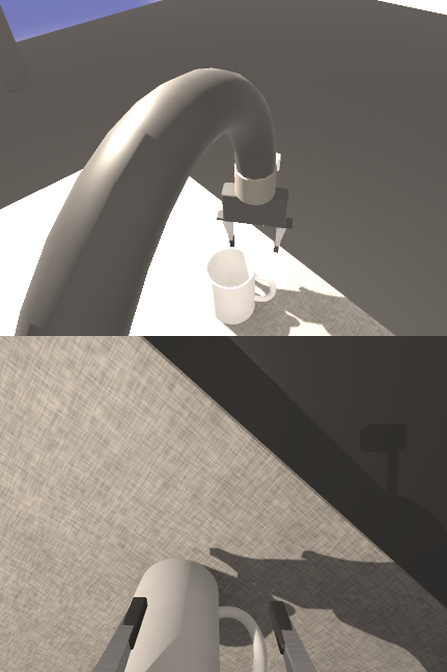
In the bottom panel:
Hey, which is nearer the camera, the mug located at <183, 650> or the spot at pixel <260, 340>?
The mug located at <183, 650>
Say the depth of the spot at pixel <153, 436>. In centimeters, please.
18.3 cm
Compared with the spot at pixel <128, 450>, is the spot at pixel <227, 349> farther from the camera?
Yes
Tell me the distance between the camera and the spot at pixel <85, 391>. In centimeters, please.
17.0 cm
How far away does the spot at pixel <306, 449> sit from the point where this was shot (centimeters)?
108.0 cm
